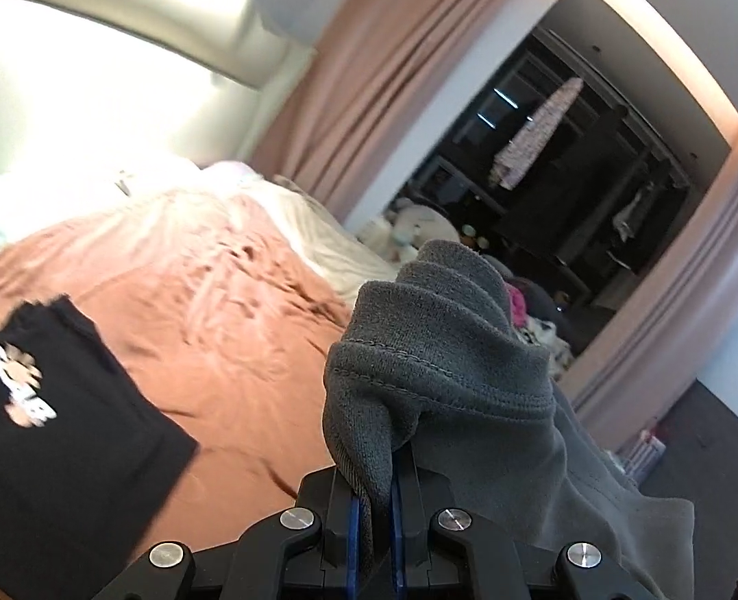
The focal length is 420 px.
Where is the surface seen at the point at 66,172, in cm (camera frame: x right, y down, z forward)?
(-55.6, -24.4, 60.2)

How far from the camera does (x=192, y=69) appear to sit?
920mm

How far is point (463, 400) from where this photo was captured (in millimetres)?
107

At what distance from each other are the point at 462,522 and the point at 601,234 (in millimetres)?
2476

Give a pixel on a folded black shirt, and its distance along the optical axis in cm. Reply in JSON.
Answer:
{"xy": [26, 433], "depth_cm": 31.0}

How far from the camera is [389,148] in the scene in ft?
5.472

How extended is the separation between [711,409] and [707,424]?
3.50 inches

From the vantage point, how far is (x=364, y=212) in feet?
5.904

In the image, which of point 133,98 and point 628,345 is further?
point 628,345

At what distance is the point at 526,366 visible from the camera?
115 mm

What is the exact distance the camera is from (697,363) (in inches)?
69.19

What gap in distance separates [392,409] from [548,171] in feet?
7.101

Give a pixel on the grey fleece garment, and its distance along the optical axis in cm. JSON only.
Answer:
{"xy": [437, 358], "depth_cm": 10.6}

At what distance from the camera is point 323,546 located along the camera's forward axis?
7.3 cm

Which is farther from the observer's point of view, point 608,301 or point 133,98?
point 608,301

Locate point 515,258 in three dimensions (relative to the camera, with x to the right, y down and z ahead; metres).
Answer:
(0.849, -0.249, 2.330)

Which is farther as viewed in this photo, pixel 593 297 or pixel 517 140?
pixel 593 297

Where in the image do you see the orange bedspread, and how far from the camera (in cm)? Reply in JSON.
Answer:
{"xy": [204, 315], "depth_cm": 74.4}

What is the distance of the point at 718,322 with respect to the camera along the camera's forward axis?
1.678 meters

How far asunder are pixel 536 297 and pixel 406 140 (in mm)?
1012
